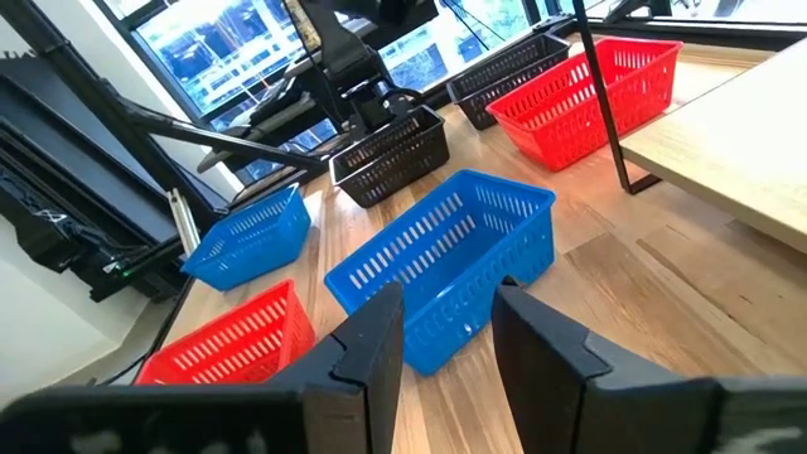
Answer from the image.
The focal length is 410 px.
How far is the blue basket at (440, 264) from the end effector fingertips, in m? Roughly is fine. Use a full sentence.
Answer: The blue basket at (440, 264) is located 0.26 m from the end effector's fingertips.
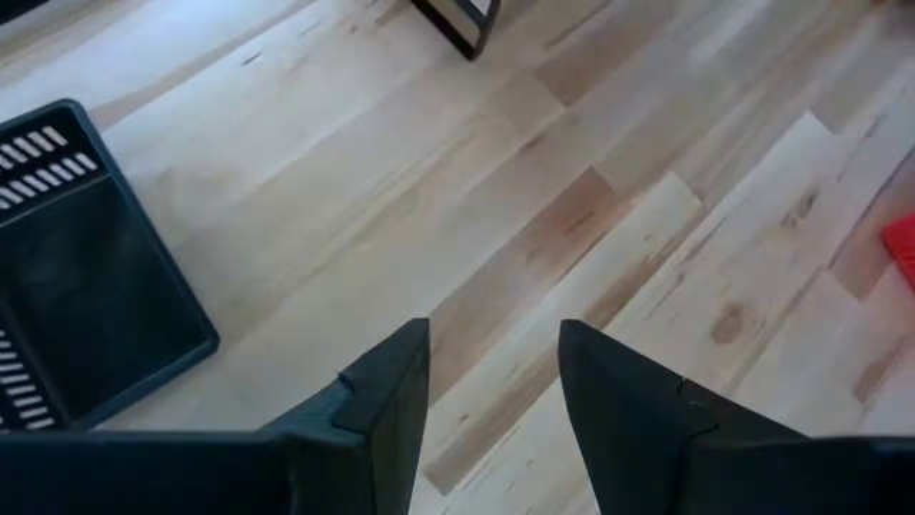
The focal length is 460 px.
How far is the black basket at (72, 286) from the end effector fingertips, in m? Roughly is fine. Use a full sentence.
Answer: The black basket at (72, 286) is located 0.29 m from the end effector's fingertips.
